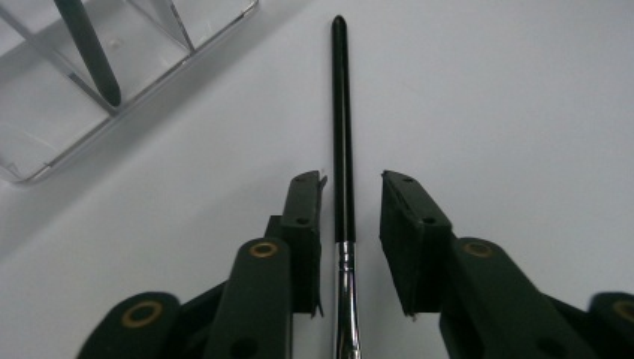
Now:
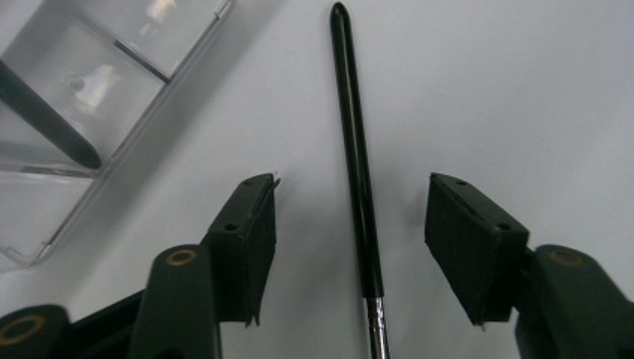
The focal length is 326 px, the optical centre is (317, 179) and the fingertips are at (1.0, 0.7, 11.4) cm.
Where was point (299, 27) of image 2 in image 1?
[307, 30]
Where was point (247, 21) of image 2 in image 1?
[266, 22]
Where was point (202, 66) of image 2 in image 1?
[224, 47]
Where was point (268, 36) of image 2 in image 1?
[281, 34]
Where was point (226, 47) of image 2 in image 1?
[246, 36]
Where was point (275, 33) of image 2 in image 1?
[287, 32]
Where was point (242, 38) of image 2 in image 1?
[260, 32]
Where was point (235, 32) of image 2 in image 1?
[255, 28]
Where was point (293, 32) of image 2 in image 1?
[302, 33]
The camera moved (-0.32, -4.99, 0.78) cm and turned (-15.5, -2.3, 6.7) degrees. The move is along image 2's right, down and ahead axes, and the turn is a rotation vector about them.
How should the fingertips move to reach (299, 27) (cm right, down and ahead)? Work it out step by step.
Match in image 1: (307, 30)
Lens distortion: small
Without the rotation = (307, 30) rotated by (15.5, 2.3, -6.7) degrees = (293, -93)
Disparity in y = -93 − 27 = -120 px
Pixels from centre = -93 − 179 = -272 px
Depth = (focal length × move down − pixels from centre × move ahead) / disparity = (326 × (-4.99) − (-272) × 0.78) / (-120) = (-1626.74 − (-212.16)) / (-120) = -1414.58 / (-120) = 11.8 cm
Right of the camera = (x − centre x) × depth / focal length = (299 − 317) × 11.8 / 326 = -0.7 cm
Down from the camera = (y − centre y) × depth / focal length = (27 − 179) × 11.8 / 326 = -5.5 cm
From the fingertips = (right, down, depth) − fingertips = (-0.7, -5.5, 11.8) − (1.0, 0.7, 11.4) = (-1.7, -6.2, 0.4) cm
Is that point where the fingertips would close? no
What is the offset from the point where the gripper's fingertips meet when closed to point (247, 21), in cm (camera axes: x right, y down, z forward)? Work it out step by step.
Match in image 1: (266, 22)
Lens distortion: small
Without the rotation = (266, 22) rotated by (15.5, 2.3, -6.7) degrees = (244, -96)
Disparity in y = -96 − 21 = -117 px
Pixels from centre = -96 − 179 = -275 px
Depth = (focal length × move down − pixels from centre × move ahead) / disparity = (326 × (-4.99) − (-275) × 0.78) / (-117) = (-1626.74 − (-214.5)) / (-117) = -1412.24 / (-117) = 12.1 cm
Right of the camera = (x − centre x) × depth / focal length = (247 − 317) × 12.1 / 326 = -2.6 cm
Down from the camera = (y − centre y) × depth / focal length = (21 − 179) × 12.1 / 326 = -5.9 cm
From the fingertips = (right, down, depth) − fingertips = (-2.6, -5.9, 12.1) − (1.0, 0.7, 11.4) = (-3.6, -6.6, 0.7) cm
Is that point where the fingertips would close? no
